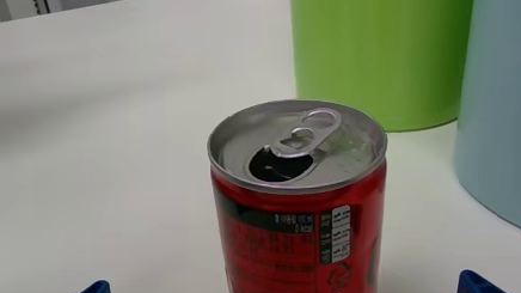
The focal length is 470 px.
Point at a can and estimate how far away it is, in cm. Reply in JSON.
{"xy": [299, 209], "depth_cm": 11.8}
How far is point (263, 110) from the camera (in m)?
0.156
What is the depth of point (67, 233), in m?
0.268
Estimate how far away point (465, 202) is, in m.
0.274
